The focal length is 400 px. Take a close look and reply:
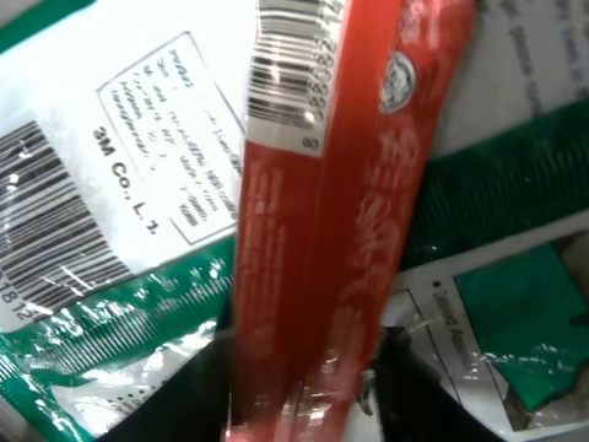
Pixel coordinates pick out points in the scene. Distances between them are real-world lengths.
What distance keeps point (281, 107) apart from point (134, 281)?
1.99 inches

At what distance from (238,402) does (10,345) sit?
2.42 inches

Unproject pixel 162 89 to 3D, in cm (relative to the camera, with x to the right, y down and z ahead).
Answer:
(-2.3, -2.3, 6.9)

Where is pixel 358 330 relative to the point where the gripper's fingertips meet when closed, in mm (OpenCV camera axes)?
(13, -12, -17)

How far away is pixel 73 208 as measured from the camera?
0.080 metres

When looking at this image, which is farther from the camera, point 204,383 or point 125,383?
point 125,383

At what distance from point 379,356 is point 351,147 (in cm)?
4.9

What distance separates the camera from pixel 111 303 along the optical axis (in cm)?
8.9

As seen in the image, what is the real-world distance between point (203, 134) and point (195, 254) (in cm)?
2.5

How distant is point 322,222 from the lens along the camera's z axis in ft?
0.220

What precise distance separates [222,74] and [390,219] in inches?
1.47

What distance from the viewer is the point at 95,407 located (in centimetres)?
10.5

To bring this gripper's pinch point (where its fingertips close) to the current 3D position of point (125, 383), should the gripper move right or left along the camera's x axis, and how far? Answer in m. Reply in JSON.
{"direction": "left", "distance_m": 0.042}

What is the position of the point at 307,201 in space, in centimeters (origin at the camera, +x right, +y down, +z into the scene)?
(0.2, -0.3, 6.6)

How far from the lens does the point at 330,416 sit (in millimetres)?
86

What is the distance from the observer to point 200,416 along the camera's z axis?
74 mm

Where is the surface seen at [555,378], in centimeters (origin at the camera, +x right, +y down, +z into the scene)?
(5.6, 3.4, 8.4)

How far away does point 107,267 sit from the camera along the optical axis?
0.279ft

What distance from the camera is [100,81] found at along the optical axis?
0.070 m

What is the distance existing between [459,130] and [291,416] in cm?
6.7

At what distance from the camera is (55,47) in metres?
0.069

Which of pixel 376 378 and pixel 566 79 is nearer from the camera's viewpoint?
pixel 566 79

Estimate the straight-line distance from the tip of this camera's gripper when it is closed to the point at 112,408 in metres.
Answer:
0.051
